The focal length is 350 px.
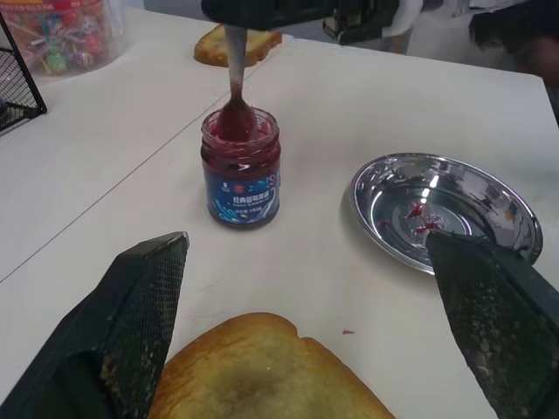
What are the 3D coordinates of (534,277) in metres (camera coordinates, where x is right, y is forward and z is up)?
(0.049, 0.067, -0.012)

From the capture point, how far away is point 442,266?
9.2cm

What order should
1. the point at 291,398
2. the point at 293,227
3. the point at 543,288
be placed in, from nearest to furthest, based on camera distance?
the point at 543,288 < the point at 291,398 < the point at 293,227

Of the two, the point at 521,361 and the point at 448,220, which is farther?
the point at 448,220

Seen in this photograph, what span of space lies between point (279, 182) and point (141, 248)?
0.187m

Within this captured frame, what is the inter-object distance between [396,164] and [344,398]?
7.98 inches

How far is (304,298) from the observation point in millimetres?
232

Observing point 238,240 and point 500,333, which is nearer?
point 500,333

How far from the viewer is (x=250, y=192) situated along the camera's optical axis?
0.799ft

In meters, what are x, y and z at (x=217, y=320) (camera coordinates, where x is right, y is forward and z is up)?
(-0.039, 0.219, -0.068)

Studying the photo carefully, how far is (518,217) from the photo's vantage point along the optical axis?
263 millimetres

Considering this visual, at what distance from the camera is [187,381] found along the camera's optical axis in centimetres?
17.3

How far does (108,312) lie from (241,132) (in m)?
0.187

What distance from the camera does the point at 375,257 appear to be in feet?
0.847

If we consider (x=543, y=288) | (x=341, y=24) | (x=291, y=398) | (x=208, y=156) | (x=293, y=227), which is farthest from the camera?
(x=293, y=227)

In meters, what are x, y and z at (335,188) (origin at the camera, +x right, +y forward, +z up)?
(0.051, 0.315, 0.022)

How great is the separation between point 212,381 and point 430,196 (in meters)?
0.227

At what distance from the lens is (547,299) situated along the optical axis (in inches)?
2.42

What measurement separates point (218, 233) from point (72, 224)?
4.57 inches

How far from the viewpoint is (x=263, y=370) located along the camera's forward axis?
179 mm

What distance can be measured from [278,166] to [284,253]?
0.212 feet

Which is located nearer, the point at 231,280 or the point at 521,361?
the point at 521,361

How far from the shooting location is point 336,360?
18.5 cm
